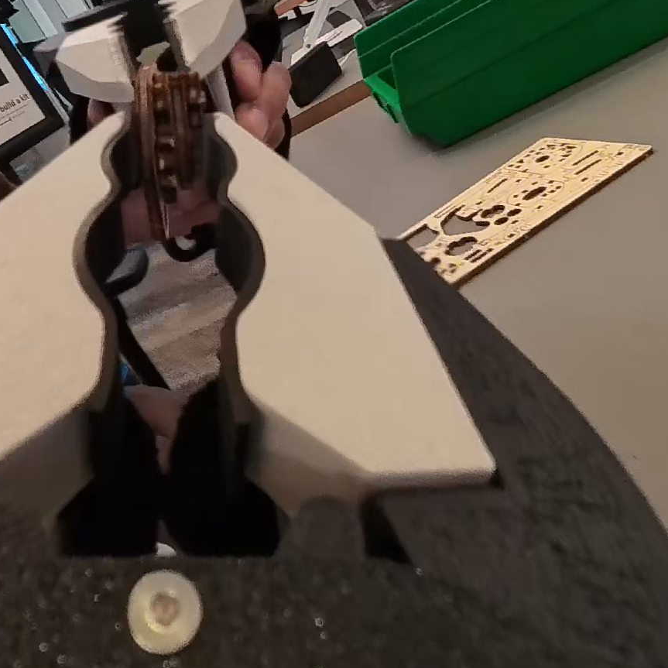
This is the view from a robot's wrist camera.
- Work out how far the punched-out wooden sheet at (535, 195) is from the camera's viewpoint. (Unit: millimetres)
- about 441 mm
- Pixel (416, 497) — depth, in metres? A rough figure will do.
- about 0.07 m
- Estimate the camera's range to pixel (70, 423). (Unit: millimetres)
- about 68 mm
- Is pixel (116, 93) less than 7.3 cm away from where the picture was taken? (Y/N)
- N
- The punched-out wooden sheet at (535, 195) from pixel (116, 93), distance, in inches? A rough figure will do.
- about 13 in
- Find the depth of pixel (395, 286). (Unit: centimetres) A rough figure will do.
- about 9 cm
